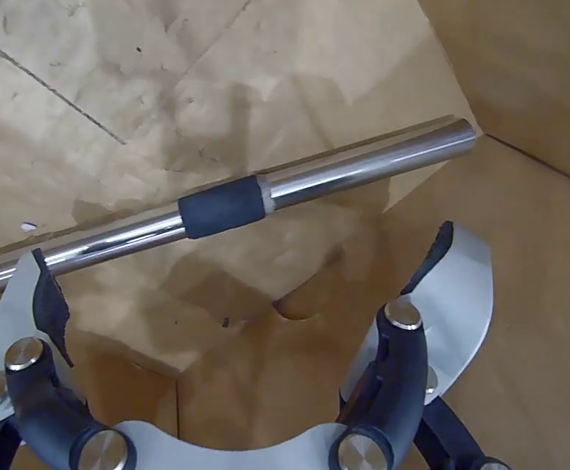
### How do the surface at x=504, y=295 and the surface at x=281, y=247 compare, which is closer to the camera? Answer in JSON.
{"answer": "surface at x=504, y=295"}

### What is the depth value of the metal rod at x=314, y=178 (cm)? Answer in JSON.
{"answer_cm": 14.1}

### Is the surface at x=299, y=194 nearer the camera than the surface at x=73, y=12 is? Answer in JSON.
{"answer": false}

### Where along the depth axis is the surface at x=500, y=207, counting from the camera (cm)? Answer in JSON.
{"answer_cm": 14.1}

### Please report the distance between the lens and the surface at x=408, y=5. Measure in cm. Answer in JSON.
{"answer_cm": 12.5}

